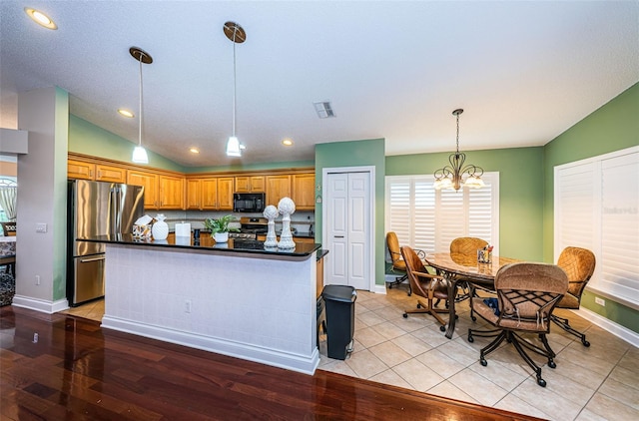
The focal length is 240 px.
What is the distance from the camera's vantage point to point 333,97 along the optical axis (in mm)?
3021

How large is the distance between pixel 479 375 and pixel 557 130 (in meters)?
3.77

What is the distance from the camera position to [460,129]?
3.62m

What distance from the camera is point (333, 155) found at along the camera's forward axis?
427 centimetres

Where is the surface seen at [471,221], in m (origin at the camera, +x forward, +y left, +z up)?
(4.44, -2.87, -0.22)

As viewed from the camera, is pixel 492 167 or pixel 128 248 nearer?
pixel 128 248

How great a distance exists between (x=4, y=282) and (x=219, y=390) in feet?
17.1

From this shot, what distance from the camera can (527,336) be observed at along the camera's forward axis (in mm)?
2688

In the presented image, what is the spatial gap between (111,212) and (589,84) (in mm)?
6534

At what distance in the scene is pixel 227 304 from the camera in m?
2.30

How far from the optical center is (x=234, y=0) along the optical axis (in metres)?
1.89

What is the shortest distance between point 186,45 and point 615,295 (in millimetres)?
5469

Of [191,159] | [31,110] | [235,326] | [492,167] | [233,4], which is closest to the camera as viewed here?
[233,4]

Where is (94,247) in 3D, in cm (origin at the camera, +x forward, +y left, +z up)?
(359, 343, -57)

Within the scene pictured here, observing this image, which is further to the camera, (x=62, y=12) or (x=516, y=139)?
(x=516, y=139)

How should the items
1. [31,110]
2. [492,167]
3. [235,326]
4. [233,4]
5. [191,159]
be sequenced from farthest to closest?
[191,159] → [492,167] → [31,110] → [235,326] → [233,4]

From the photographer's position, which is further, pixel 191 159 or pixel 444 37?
pixel 191 159

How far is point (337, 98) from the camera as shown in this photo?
3.03m

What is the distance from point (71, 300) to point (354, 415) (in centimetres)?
426

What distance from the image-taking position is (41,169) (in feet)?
10.8

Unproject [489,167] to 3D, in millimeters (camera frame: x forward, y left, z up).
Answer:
(4406, -3186, 813)

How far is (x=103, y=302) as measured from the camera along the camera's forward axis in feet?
11.9

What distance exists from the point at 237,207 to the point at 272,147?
1.61m
